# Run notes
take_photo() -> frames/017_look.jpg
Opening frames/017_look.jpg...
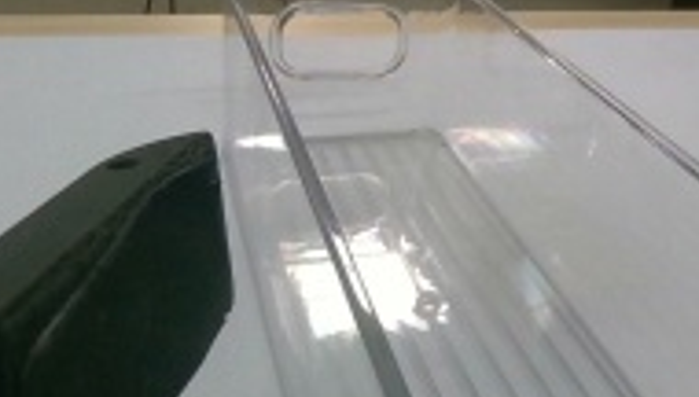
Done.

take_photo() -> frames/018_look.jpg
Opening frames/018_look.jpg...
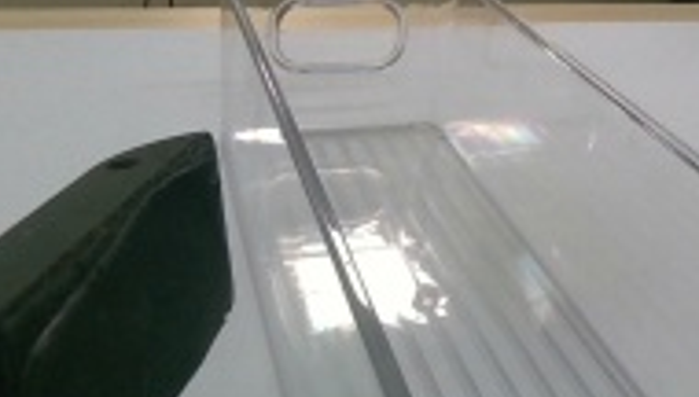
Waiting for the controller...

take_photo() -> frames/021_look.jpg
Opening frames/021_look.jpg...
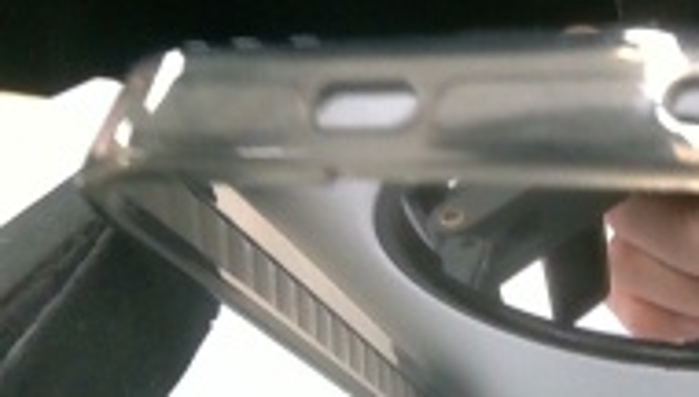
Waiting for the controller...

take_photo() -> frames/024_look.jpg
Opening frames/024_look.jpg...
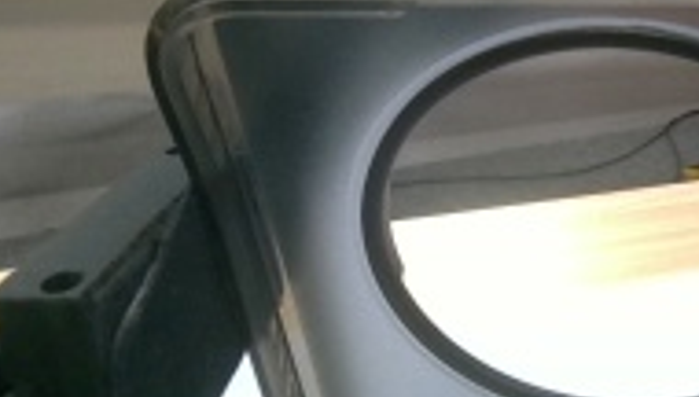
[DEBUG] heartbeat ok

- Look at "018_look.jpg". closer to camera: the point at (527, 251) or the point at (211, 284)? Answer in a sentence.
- The point at (211, 284) is closest.
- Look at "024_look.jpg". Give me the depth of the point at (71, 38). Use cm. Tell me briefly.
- Roughly 136 cm from the viewpoint.
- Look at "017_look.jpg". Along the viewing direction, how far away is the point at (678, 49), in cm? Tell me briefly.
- Roughly 50 cm from the viewpoint.
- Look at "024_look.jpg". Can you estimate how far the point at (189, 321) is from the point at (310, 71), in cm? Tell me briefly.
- Approximately 3 cm.
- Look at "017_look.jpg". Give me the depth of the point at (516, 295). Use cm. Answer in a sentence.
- The camera is 26 cm from the point at (516, 295).
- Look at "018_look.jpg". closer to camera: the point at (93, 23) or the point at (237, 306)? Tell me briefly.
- Should be the point at (237, 306).
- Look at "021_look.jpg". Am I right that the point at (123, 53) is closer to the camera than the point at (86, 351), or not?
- No
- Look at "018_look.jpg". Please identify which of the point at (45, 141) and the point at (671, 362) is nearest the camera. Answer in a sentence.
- The closer one is the point at (671, 362).
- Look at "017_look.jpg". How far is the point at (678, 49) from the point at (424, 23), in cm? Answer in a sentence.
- I'd say 25 cm.
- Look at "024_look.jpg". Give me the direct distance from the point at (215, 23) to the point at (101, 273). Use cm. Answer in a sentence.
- They're about 2 cm apart.
